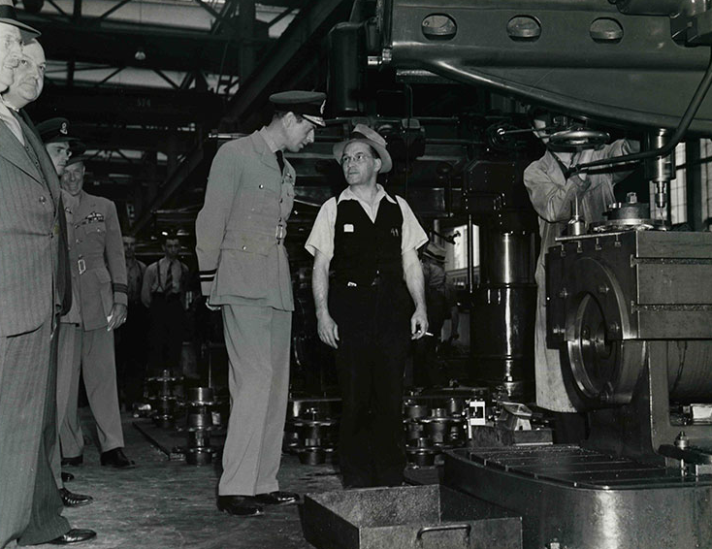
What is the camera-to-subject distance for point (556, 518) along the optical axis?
6.69 feet

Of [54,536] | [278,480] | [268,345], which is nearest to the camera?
[54,536]

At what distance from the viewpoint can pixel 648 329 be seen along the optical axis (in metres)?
2.12

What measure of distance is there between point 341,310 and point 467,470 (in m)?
1.11

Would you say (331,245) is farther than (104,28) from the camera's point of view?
No

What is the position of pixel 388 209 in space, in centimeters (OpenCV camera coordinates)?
(13, -26, 351)

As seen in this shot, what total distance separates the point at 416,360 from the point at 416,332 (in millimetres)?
3390

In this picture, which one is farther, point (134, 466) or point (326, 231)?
point (134, 466)

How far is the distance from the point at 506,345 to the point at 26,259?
4.11 meters

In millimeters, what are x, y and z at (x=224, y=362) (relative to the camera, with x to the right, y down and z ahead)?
(-1135, 758, 7427)

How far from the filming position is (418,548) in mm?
2084

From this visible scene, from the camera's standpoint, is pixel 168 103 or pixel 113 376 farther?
pixel 168 103

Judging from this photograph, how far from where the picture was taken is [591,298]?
95.7 inches

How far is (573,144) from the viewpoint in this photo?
7.11 feet

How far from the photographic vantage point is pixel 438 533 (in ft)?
6.90

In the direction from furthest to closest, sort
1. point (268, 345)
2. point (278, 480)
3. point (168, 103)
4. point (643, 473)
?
1. point (168, 103)
2. point (278, 480)
3. point (268, 345)
4. point (643, 473)

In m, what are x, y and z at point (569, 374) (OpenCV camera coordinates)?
(0.64, 0.30, 2.56)

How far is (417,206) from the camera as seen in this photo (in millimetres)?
6121

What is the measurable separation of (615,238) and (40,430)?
1.64 meters

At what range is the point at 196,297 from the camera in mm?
8495

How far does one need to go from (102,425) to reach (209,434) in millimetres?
551

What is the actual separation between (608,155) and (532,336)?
2.99 m

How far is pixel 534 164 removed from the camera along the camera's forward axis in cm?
340
